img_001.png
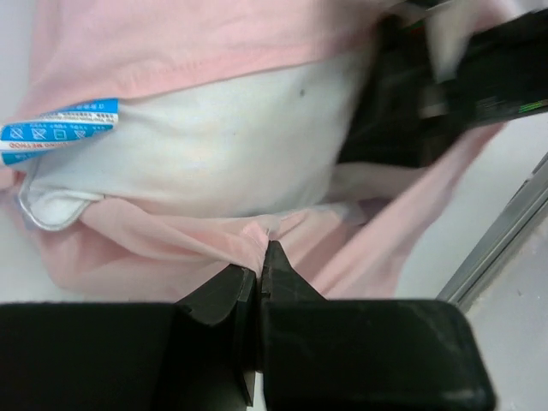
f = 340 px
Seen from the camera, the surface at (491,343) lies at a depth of 412 mm.
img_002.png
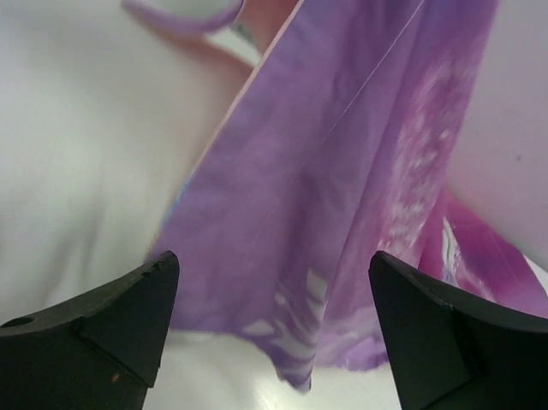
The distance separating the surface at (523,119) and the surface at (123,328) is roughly 614 mm.
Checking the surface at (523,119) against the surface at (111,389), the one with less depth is the surface at (111,389).
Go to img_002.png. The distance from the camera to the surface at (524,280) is 550 mm.
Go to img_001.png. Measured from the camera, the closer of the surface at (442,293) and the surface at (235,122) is the surface at (235,122).
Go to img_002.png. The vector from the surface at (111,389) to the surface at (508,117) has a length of 626 mm.
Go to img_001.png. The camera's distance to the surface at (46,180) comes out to 182 mm.
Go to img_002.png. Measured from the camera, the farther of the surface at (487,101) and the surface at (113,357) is the surface at (487,101).
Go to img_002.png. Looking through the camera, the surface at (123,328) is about 94 mm away.
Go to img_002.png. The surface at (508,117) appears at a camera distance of 525 mm.
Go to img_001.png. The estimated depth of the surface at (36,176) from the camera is 182 mm.
